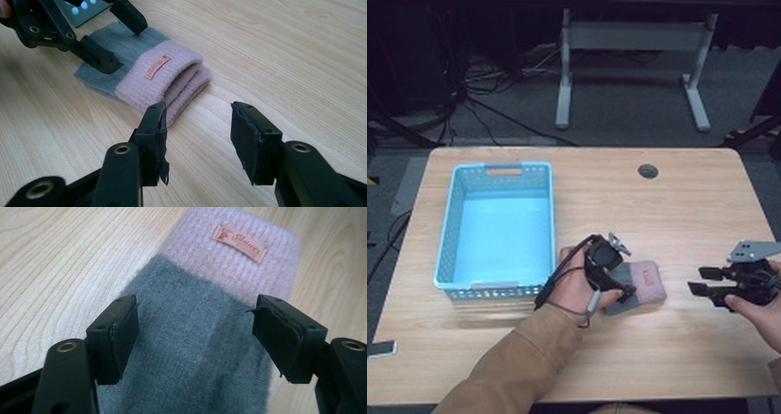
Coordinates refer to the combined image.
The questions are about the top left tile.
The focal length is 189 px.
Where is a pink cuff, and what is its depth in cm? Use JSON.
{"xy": [169, 79], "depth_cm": 16.3}
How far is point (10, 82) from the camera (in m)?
0.233
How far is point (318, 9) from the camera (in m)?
0.253
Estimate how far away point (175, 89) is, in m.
0.175
